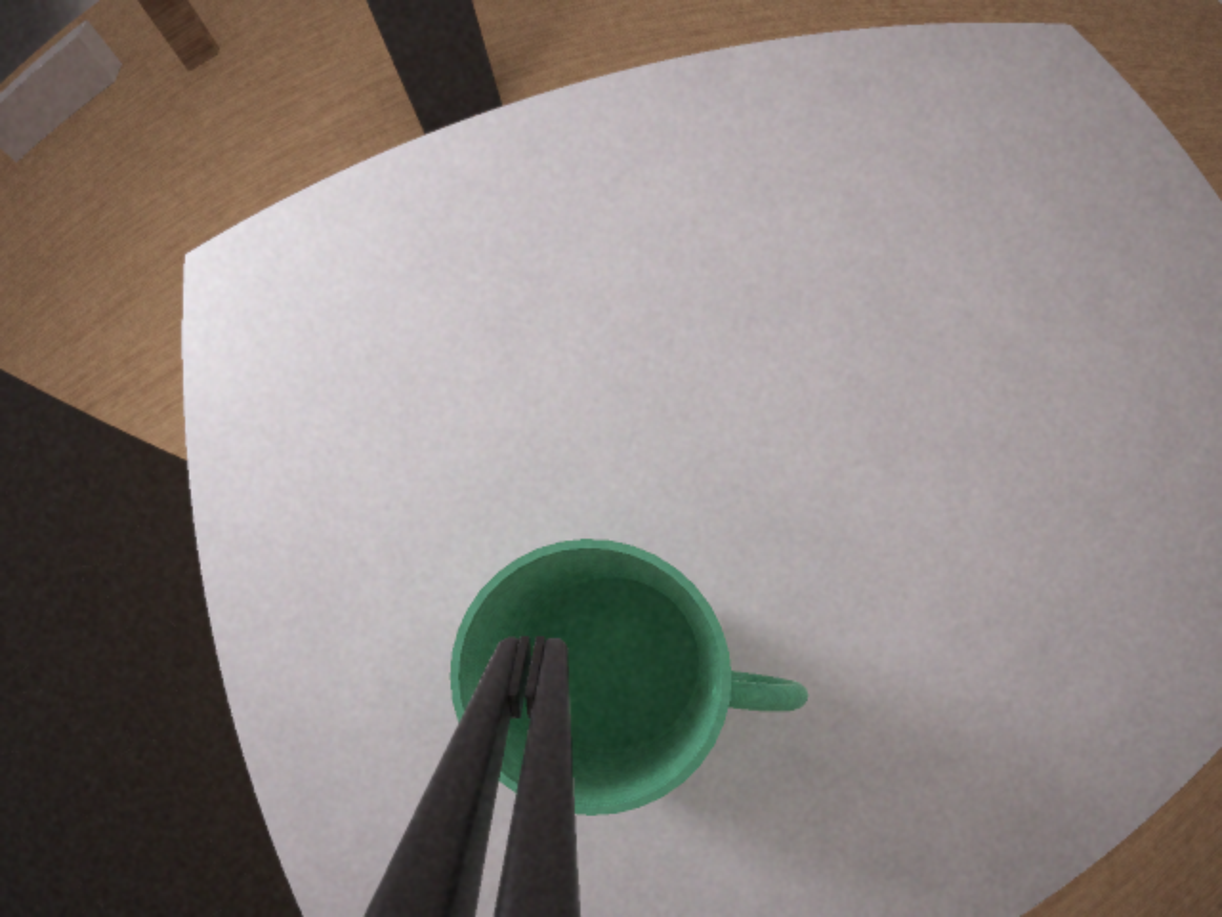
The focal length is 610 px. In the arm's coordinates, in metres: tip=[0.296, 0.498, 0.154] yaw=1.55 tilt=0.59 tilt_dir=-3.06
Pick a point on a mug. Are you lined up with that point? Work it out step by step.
Mug: pixel (615, 667)
Spot straight below the gripper: (613, 637)
Error right in the image ≈ 0.001 m
Error up in the image ≈ -0.015 m
Image right, in the arm's axes = (cos(yaw), sin(yaw)) = (cos(1.55), sin(1.55)) = (0.021, 1.000)
Image up, in the arm's axes = (-sin(yaw), cos(yaw)) = (-1.000, 0.021)
Move = error right × image right + error up × image up = 0.001 × (0.021, 1.000) + (-0.015) × (-1.000, 0.021) = (0.015, 0.001) m
Target = tip + move = (0.296, 0.498) + (0.015, 0.001) = (0.311, 0.499) m
Distance to move = √(0.015² + 0.001²) = 0.015 m
Lined up (within 0.02 m)? 0.015 < 0.02, so yes
